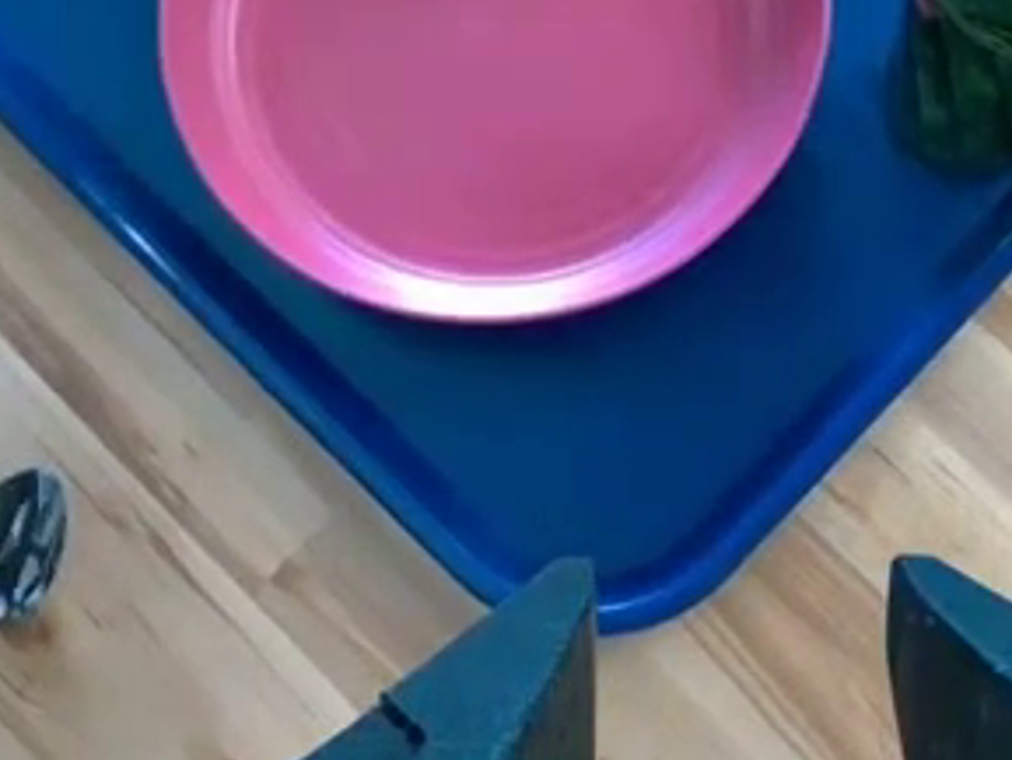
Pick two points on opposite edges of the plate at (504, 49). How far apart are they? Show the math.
Real size ≈ 24.8 cm
Opposite edges: (162, 49), (824, 49)
Apparent size = 824 - 162 = 662 px
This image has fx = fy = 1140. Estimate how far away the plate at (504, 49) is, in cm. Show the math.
Distance = focal length · real size / apparent size = 1140 · 24.8 / 662 = 42.7 cm
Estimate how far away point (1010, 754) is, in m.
0.079
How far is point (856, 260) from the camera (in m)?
0.444
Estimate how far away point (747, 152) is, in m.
0.425
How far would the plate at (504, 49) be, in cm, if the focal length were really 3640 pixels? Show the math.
Distance = focal length · real size / apparent size = 3640 · 24.8 / 662 = 136.4 cm
